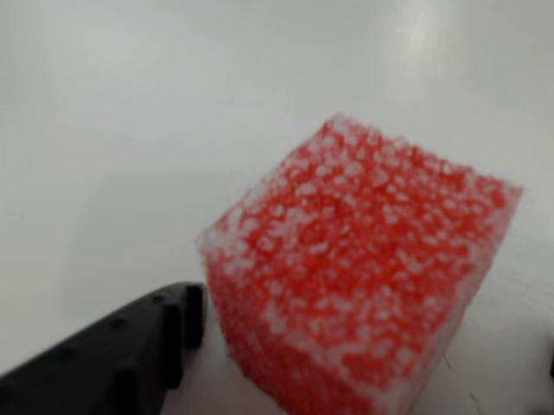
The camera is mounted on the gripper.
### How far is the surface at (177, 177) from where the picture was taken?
13.8 centimetres

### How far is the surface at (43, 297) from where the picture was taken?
12.6 centimetres

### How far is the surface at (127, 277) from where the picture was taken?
12.7 centimetres

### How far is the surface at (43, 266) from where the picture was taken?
13.0 centimetres

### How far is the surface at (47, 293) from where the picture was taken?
12.7 centimetres

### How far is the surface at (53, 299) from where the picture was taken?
12.6 centimetres

